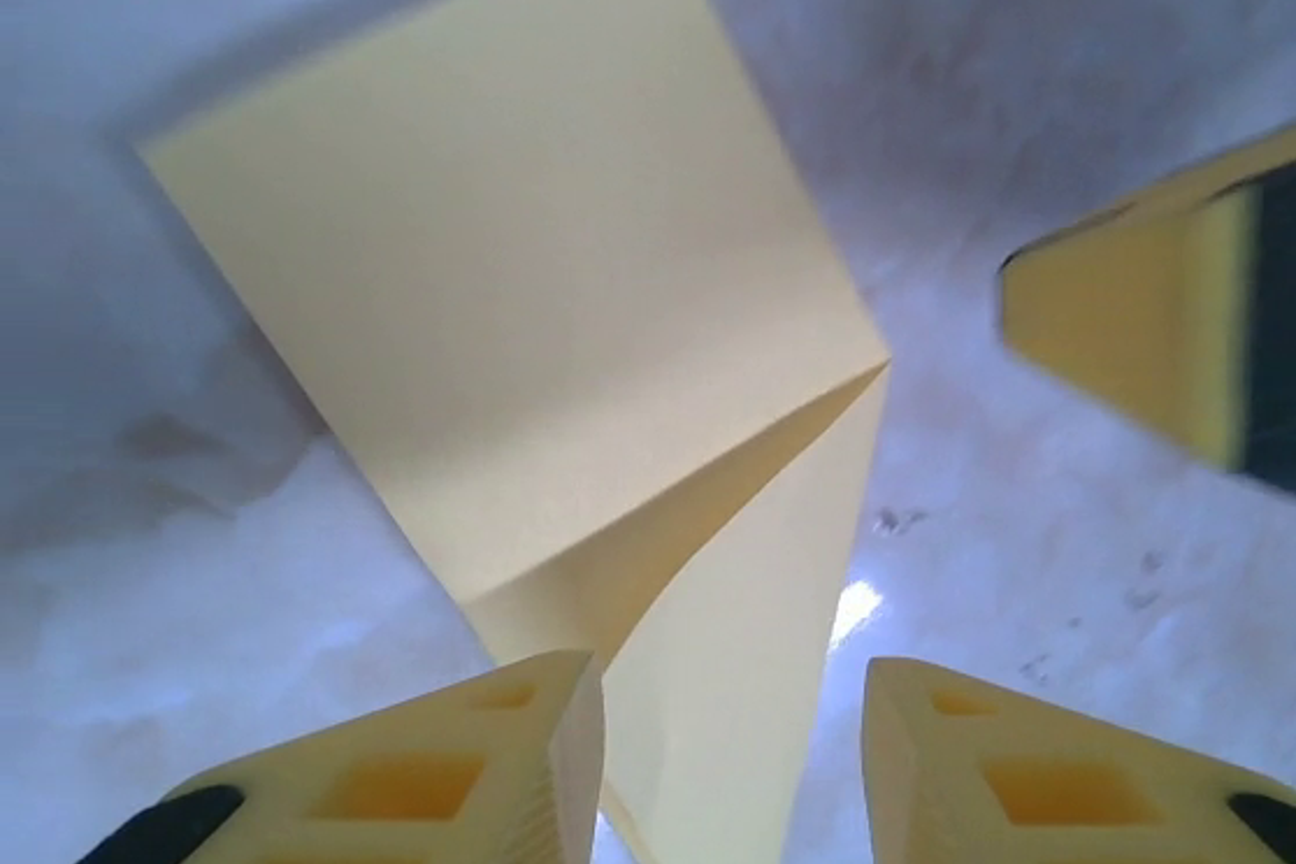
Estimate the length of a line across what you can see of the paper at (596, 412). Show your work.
Physical size ~ 17.2 cm
Endpoints: (393, 14), (792, 796)
Size in the image = sqrt((792 - 393)**2 + (796 - 14)**2) = 878 px
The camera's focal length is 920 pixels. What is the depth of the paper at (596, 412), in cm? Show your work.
Distance = focal length * physical size / size in the image = 920 * 17.2 / 878 = 18.0 cm
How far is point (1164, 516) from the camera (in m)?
0.237
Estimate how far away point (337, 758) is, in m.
0.069
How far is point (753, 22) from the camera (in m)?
0.191
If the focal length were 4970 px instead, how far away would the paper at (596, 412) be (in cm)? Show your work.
Distance = focal length * physical size / size in the image = 4970 * 17.2 / 878 = 97.4 cm
